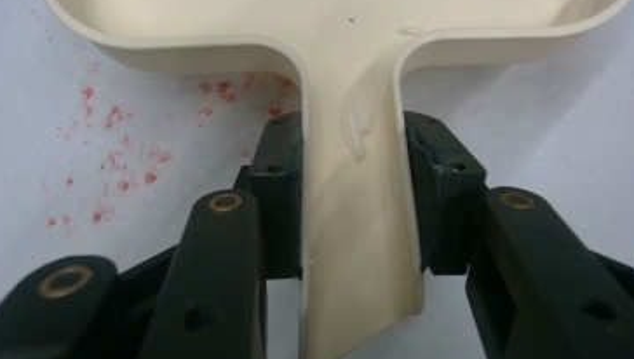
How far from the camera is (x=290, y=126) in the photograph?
0.091 metres

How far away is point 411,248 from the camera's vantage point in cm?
8.6

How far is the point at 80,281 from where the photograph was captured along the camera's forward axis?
0.049 meters

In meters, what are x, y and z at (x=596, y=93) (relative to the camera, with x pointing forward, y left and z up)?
(0.138, -0.106, 0.033)

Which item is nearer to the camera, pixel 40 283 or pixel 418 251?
pixel 40 283

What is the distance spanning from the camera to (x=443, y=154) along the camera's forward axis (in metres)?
0.076

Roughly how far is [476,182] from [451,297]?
8.4 centimetres

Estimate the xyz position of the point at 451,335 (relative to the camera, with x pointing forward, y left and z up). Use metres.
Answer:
(0.138, -0.050, -0.057)

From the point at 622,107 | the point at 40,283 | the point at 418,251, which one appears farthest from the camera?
the point at 622,107

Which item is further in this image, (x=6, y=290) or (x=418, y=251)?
(x=6, y=290)

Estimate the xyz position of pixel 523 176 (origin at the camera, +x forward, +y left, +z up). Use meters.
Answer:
(0.138, -0.077, 0.001)

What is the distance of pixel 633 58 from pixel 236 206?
161 millimetres

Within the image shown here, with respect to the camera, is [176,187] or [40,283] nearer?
[40,283]

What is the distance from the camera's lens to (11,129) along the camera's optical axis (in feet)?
0.491

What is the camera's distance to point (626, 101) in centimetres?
13.7

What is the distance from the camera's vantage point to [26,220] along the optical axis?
0.489ft

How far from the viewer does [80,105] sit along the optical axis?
0.486 feet

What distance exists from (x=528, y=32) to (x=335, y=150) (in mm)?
56

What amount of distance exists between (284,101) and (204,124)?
32 millimetres

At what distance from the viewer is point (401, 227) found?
0.302ft

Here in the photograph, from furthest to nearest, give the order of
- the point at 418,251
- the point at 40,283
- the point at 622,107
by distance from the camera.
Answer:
1. the point at 622,107
2. the point at 418,251
3. the point at 40,283

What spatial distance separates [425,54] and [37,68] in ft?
0.483

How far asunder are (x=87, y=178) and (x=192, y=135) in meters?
0.044
